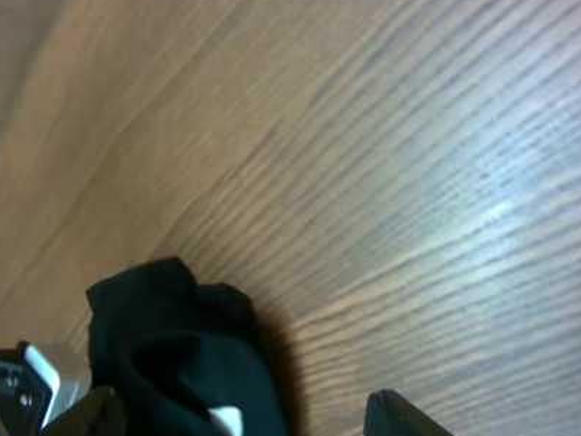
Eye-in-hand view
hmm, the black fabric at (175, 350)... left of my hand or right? Left.
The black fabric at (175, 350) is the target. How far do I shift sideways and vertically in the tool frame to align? Left: 0.050 m, down: 0.144 m.
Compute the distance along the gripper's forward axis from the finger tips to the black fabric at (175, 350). 0.206 m.
